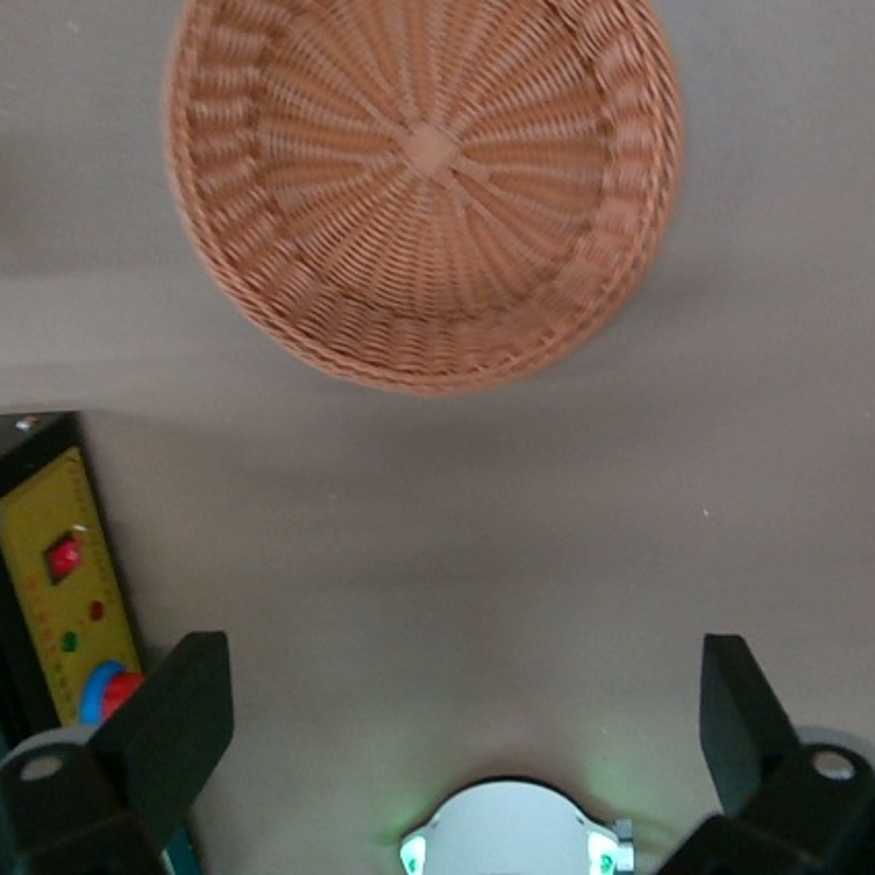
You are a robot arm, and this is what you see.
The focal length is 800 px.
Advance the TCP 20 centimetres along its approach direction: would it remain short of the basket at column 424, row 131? Yes
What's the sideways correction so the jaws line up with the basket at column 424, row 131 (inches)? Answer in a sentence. Measured left/right from the fingertips, the basket at column 424, row 131 sits 2 inches to the left.
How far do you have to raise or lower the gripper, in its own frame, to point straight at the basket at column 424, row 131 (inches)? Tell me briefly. Shift 6 inches up.
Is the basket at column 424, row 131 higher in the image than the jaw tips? Yes.
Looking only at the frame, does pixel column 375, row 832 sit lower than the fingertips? Yes.
